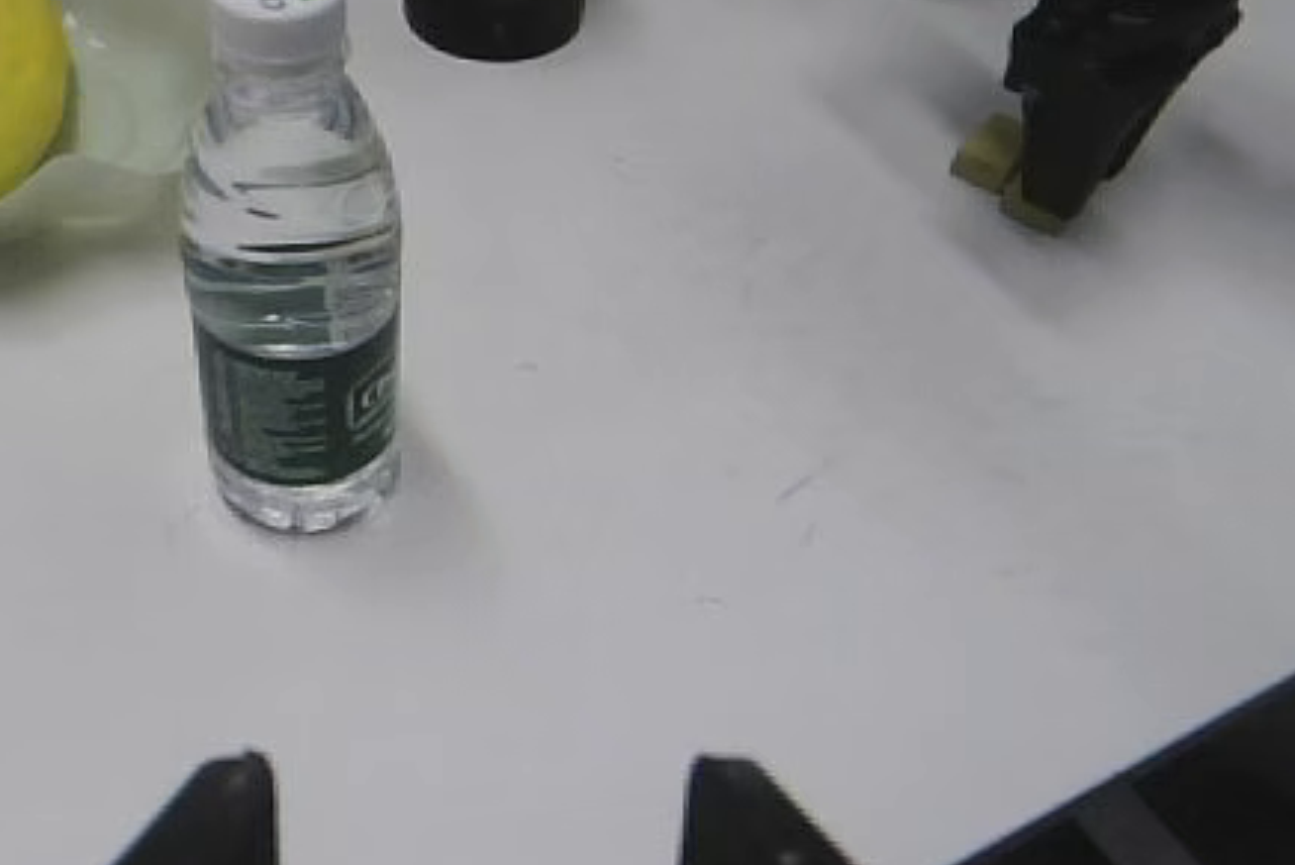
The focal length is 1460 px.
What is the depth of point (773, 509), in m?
0.456
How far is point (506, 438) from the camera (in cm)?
47.2
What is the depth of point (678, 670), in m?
0.417
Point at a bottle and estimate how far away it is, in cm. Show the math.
Position in the image: (295, 227)
Edges: (182, 239), (399, 239)
Size in pixels = 399 - 182 = 217 px
True size ≈ 5.5 cm
Depth = focal length × true size / size in pixels = 1460 × 5.5 / 217 = 37.0 cm
